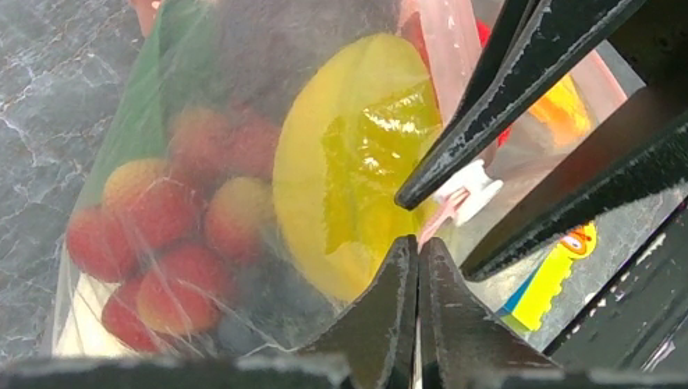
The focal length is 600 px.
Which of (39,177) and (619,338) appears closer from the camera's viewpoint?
(39,177)

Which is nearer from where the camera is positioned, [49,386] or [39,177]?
[49,386]

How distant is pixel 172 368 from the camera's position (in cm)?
3.6

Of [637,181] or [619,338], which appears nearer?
[637,181]

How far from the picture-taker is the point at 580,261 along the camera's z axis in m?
0.465

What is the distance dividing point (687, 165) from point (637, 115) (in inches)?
0.92

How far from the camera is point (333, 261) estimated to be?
0.200 metres

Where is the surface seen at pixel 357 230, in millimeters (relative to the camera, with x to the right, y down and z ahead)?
(5, 11, 194)

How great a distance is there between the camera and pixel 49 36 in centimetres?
43.6

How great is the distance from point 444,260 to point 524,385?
9.2 cm

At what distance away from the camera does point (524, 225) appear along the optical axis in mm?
137

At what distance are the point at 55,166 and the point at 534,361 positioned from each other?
396 mm

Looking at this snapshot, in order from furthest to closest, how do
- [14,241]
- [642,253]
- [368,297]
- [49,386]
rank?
1. [642,253]
2. [14,241]
3. [368,297]
4. [49,386]

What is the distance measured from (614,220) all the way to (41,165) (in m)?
0.427

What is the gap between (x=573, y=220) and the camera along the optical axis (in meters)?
0.131

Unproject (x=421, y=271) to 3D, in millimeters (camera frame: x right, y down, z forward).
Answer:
(16, 15, 119)

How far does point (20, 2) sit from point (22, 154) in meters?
0.111

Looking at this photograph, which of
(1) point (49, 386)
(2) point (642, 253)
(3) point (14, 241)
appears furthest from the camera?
(2) point (642, 253)

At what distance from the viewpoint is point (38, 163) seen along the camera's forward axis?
0.409 meters

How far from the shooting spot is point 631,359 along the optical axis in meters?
0.447

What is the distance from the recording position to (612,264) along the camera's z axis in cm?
47.2

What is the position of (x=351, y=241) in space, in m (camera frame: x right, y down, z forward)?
(0.003, 0.015, 0.196)

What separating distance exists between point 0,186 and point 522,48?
374 mm
